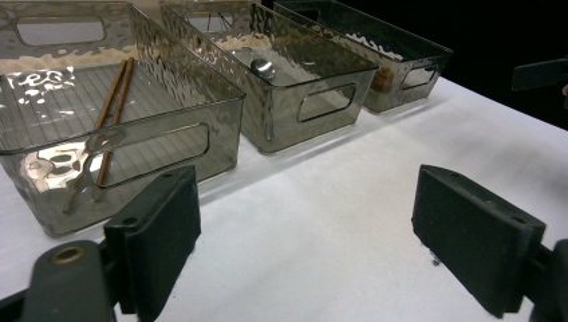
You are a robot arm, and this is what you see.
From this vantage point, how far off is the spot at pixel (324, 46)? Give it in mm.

~380 mm

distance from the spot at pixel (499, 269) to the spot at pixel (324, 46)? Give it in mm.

~357 mm

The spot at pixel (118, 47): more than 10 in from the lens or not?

yes

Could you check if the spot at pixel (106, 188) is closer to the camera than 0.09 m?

no

